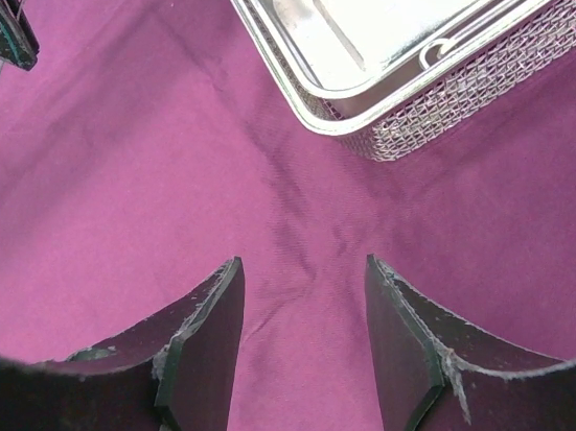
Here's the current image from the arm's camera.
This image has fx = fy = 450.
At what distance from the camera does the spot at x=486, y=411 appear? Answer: 49 millimeters
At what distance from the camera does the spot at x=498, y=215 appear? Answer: 220 millimeters
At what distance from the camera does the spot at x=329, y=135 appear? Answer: 198 millimeters
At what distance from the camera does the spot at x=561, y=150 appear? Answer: 214 millimeters
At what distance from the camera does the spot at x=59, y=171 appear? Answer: 382 millimeters
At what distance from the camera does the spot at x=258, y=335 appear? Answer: 260 millimeters
